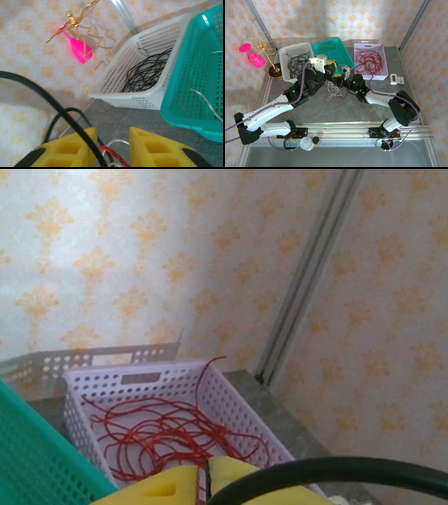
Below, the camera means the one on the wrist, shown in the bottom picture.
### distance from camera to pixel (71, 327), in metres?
That's 0.680 m.

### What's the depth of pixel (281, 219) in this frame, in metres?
About 0.792 m.

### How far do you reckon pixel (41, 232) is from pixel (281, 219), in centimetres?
Straight line: 40.5 cm.

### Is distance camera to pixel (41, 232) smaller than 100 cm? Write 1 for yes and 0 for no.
1

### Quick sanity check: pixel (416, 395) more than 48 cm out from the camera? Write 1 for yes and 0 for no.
1

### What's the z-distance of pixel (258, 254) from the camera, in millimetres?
About 810 mm.

